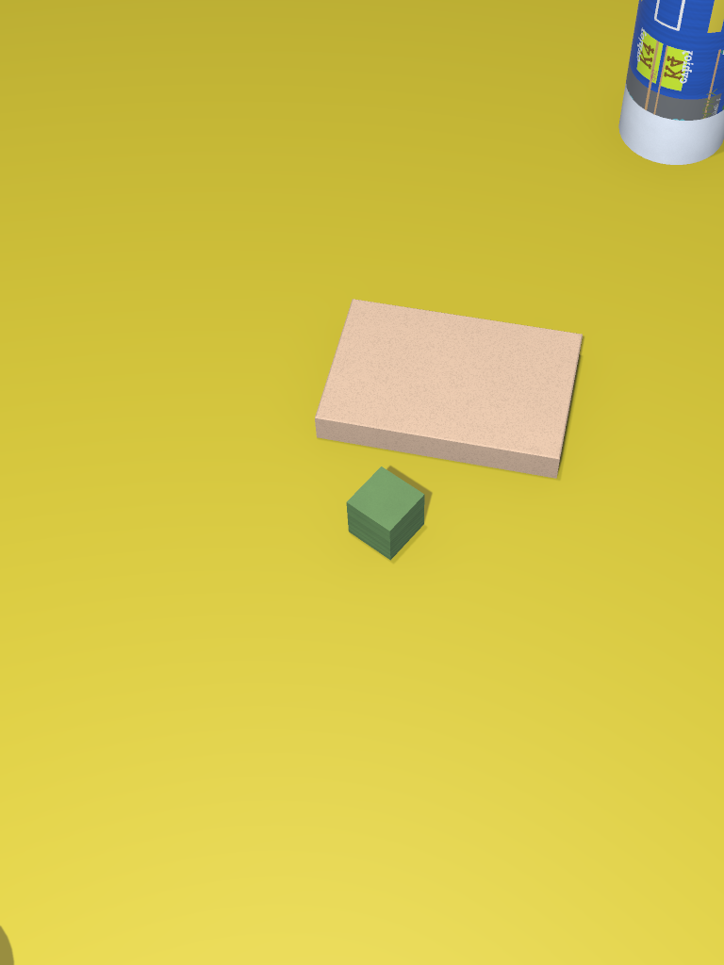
i need the depth for the spot at (106, 808)
I need it in mm. A rough figure will do. Return JSON.
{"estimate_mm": 688}
In this image, is the cube at (386, 513) over 500 millimeters away from the camera? Return JSON.
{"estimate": true}
How far away from the viewer does the spot at (32, 494) sit? I need it in mm. A rough figure will do. Return JSON.
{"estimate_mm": 801}
Need depth of the box at (451, 387) from the camera. I need it in mm. A rough figure will do. Return JSON.
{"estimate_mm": 810}
